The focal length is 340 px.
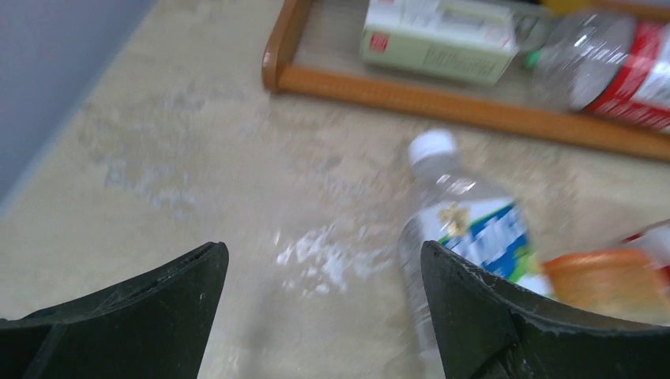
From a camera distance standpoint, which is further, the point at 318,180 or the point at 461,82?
the point at 461,82

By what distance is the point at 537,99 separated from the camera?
0.281 m

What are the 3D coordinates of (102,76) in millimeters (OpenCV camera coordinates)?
(-200, -99, 284)

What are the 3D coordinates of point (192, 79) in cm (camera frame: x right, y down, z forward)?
(-12.5, -9.7, 28.7)

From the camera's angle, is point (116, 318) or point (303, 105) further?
point (303, 105)

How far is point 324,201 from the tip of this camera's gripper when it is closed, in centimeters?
9.5

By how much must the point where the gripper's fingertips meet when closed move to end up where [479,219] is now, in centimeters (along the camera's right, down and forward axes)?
(7.7, -1.1, 2.2)

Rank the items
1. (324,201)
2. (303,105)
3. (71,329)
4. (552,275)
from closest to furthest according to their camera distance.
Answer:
(71,329) < (552,275) < (324,201) < (303,105)

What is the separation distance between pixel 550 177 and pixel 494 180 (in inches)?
1.82

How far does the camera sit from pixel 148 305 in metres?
0.086

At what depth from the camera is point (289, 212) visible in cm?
23.6

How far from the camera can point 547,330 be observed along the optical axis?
0.060 metres

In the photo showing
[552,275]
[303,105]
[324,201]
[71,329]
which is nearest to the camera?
[71,329]

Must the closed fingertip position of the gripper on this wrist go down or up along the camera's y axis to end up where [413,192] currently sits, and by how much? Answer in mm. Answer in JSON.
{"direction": "up", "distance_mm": 24}

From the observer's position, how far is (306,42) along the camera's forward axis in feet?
1.010

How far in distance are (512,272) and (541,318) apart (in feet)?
0.330

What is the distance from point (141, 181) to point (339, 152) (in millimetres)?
144

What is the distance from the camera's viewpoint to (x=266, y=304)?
0.208m

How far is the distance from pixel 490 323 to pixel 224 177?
20.8 centimetres

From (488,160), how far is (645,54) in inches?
4.41

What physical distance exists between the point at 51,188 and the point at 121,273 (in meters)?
0.087

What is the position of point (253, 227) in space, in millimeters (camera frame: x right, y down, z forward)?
(-59, 23, 230)

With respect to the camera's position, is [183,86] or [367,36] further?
[183,86]

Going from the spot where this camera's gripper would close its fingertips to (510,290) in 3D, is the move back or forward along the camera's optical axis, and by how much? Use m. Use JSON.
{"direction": "back", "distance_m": 0.058}

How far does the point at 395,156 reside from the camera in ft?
0.860

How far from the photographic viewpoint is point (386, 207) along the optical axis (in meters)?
0.242

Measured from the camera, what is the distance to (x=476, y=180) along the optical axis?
18.9 cm
